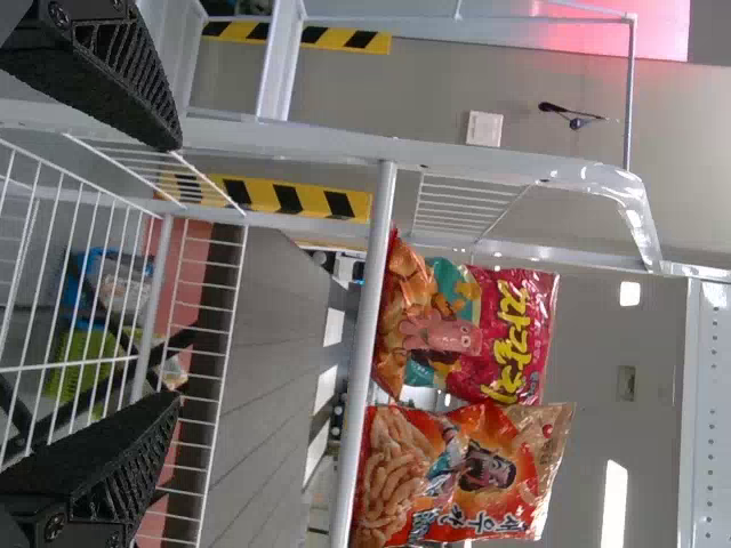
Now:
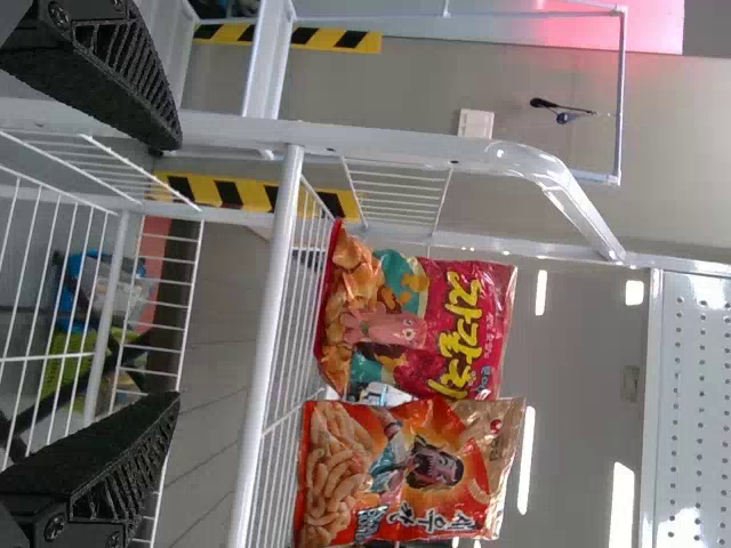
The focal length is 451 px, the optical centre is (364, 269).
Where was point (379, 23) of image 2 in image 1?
[390, 23]
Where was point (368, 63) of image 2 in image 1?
[377, 64]
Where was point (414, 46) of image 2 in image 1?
[423, 48]
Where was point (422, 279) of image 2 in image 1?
moved
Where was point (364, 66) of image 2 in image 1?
[373, 67]
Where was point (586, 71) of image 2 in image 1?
[595, 76]
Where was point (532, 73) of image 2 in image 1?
[541, 77]
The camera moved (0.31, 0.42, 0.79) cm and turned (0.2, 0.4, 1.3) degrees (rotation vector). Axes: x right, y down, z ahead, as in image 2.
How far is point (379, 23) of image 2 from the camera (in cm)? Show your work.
Match in image 1: (390, 23)
Lens distortion: small
With the camera's turn undone = (390, 23) rotated by (-0.2, -0.4, -1.3) degrees = (381, 25)
Disparity in x = 381 - 379 = 2 px, too small to triangulate
Depth: about 166.5 cm
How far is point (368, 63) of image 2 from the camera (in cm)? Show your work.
Match in image 1: (377, 64)
Lens distortion: small
With the camera's turn undone = (377, 64) rotated by (-0.2, -0.4, -1.3) degrees = (369, 66)
Disparity in y = 66 - 63 = 3 px, too small to triangulate
Depth: about 165.2 cm
